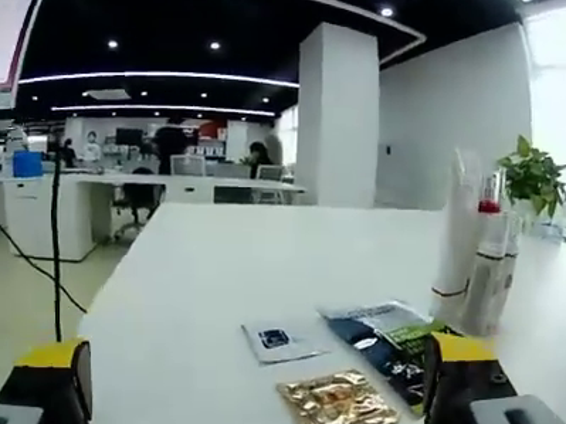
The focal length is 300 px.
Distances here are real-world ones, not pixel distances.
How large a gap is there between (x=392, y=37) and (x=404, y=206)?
2007mm

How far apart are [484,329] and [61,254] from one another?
2.68 metres

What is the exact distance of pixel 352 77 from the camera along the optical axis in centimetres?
278.7

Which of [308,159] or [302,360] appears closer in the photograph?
[302,360]

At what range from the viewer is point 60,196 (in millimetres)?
1911

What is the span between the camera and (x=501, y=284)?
247 millimetres

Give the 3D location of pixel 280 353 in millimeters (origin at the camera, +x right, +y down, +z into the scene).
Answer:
(0, 111, 216)

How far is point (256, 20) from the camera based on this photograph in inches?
114.65

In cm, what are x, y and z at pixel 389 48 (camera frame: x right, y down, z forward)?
(138.7, -201.9, 320.1)

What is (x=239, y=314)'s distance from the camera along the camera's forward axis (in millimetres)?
279

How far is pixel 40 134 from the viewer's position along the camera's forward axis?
3.78 m

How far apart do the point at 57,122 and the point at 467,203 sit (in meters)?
5.86

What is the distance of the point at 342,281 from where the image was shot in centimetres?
39.0

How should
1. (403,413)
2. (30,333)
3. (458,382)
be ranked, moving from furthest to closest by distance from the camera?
(30,333), (403,413), (458,382)

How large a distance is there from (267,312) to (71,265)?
2.38m

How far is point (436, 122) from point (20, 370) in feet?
11.35

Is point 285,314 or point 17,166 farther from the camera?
point 17,166

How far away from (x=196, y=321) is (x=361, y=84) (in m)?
3.06

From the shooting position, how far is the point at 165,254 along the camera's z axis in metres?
0.44

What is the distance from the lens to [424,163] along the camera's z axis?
9.974 ft

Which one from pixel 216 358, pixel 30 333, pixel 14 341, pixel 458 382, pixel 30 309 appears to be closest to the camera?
pixel 458 382

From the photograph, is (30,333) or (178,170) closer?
(30,333)

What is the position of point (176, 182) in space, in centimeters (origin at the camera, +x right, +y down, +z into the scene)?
(-84.9, -23.8, 228.7)
